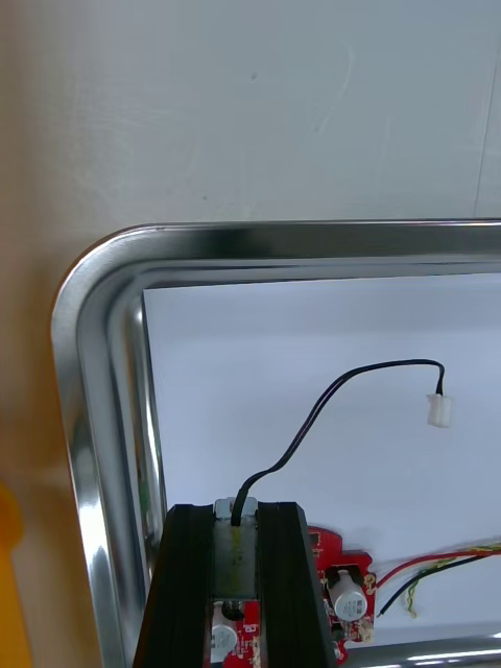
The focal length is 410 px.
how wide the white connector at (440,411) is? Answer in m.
0.010 meters.
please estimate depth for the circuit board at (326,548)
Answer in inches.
8.0 inches.
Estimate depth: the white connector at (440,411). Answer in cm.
18.8 centimeters.
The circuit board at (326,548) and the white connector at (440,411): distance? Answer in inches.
3.5 inches.
